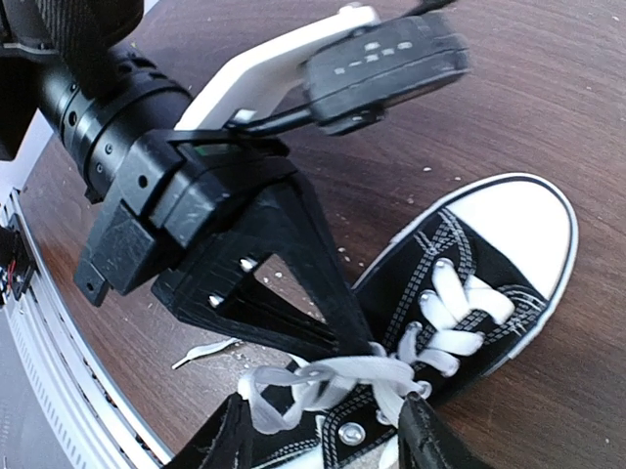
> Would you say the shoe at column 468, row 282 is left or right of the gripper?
The answer is right.
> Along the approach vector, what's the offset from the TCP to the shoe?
Around 57mm to go.
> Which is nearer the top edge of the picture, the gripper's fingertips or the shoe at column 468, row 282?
The shoe at column 468, row 282 is nearer the top of the picture than the gripper's fingertips.
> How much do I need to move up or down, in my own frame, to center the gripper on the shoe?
10mm up in the tool frame.
